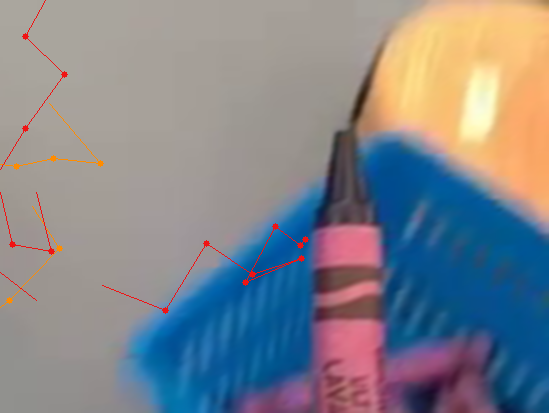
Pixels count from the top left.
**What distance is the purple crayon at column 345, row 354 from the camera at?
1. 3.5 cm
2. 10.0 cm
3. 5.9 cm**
2. 10.0 cm

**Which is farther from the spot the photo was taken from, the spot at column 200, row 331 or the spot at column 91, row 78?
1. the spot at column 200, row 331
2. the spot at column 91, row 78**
2. the spot at column 91, row 78

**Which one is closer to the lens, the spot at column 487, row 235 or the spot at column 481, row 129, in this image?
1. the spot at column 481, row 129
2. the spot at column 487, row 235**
2. the spot at column 487, row 235

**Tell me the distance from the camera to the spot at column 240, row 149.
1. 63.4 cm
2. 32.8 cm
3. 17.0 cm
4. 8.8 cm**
2. 32.8 cm

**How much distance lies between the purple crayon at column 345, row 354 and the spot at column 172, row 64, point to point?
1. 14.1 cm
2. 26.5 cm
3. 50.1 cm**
2. 26.5 cm

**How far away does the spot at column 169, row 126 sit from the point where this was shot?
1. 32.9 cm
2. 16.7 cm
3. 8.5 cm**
1. 32.9 cm

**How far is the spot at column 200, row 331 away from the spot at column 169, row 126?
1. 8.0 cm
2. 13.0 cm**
2. 13.0 cm

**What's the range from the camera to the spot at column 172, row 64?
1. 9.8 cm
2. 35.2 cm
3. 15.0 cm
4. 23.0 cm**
2. 35.2 cm

